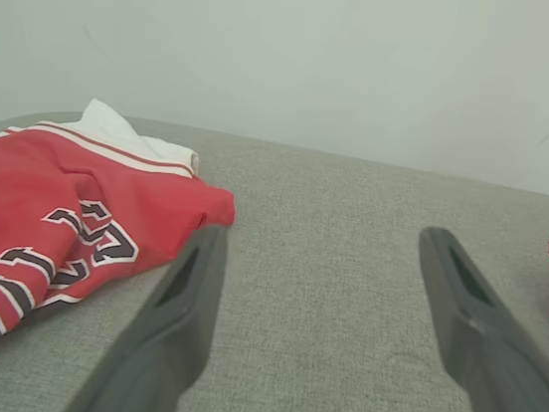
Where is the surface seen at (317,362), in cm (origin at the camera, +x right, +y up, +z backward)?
(2.1, -7.4, -22.1)

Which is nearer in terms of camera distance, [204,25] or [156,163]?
[156,163]

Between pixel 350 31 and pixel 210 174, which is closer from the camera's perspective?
pixel 210 174

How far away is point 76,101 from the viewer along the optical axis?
64.7cm

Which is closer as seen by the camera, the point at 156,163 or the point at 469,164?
the point at 156,163

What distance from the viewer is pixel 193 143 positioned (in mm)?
425

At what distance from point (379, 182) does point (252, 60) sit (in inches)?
10.76

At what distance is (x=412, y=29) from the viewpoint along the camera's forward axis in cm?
54.0

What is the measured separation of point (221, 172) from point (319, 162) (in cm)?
9.2

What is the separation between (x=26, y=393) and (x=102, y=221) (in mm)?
93

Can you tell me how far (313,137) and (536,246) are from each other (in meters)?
0.341

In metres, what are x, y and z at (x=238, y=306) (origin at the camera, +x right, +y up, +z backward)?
(-0.018, -0.052, -0.248)

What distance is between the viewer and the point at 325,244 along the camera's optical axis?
0.977 feet

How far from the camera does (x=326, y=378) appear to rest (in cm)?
21.4

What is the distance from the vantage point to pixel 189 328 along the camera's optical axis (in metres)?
0.081

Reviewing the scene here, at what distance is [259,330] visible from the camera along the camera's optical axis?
0.768 feet

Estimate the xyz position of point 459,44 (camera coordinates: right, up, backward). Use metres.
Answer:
(0.213, 0.186, -0.538)

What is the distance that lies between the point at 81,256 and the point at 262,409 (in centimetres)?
12.0

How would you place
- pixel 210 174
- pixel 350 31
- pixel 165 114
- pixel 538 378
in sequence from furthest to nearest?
pixel 165 114
pixel 350 31
pixel 210 174
pixel 538 378

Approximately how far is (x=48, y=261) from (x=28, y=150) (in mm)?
117

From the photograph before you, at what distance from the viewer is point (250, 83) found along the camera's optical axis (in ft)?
1.961

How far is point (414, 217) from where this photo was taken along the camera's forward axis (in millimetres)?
339

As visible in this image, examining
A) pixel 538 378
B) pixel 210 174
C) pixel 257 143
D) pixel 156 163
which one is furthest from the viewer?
pixel 257 143
